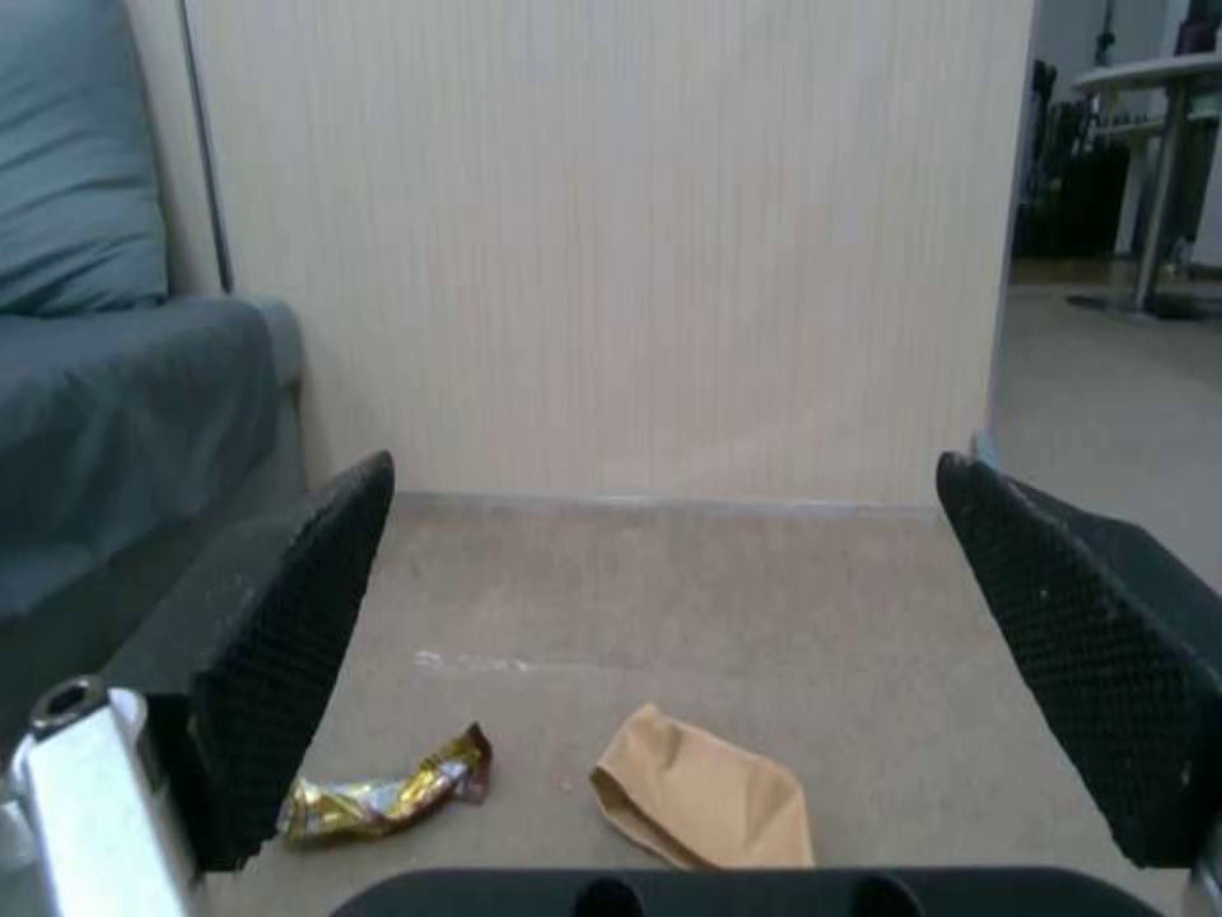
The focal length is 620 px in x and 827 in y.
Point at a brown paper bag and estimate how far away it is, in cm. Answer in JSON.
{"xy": [707, 804], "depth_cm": 51.9}
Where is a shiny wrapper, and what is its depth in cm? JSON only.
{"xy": [371, 806], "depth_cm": 56.0}
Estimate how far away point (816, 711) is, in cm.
66.8
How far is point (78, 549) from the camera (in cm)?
68.5
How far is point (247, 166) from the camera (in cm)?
107.5
